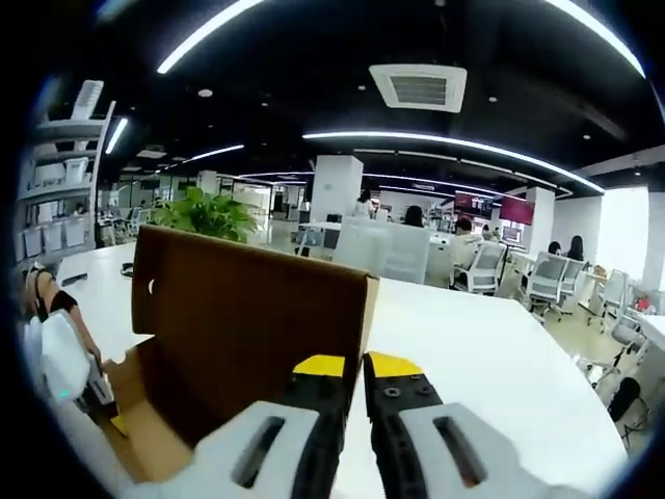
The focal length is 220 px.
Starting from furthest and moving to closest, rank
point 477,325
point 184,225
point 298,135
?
point 298,135 > point 477,325 > point 184,225

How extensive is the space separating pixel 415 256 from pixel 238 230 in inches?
30.46

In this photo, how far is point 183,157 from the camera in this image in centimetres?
420.9

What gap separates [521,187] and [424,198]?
285.0 cm

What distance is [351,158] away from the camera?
15.516 feet

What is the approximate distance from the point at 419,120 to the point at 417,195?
2.020 meters

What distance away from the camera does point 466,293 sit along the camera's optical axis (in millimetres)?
846

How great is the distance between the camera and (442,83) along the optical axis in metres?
1.573

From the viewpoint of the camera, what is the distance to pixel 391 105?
2.328m

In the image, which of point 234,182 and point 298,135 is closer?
point 298,135

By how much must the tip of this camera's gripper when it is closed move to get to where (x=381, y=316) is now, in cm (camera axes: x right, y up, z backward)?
(8.6, -12.5, -47.8)

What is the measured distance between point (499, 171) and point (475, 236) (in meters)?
3.372

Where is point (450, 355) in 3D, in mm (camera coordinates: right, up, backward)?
(235, -233, -425)

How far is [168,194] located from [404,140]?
6177 mm

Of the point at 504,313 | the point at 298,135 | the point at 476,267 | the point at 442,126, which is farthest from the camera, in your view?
the point at 298,135

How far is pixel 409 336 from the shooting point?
19.97 inches

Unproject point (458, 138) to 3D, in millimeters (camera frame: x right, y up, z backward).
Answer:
(1973, 2049, -3150)

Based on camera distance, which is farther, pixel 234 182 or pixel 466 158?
pixel 234 182

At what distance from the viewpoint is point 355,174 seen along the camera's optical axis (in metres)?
4.931

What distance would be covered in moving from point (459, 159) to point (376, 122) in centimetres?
233.6

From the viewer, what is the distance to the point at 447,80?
1493mm

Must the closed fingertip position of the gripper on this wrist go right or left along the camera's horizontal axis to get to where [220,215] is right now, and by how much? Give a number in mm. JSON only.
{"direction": "left", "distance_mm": 392}

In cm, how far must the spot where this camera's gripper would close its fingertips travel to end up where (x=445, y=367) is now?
36.7

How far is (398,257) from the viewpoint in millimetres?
1033

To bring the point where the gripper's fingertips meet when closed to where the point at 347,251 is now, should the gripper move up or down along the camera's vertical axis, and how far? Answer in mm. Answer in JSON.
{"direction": "up", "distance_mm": 69}

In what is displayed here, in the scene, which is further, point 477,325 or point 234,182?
point 234,182

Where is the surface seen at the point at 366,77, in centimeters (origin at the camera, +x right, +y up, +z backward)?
(21.1, 203.8, -191.8)
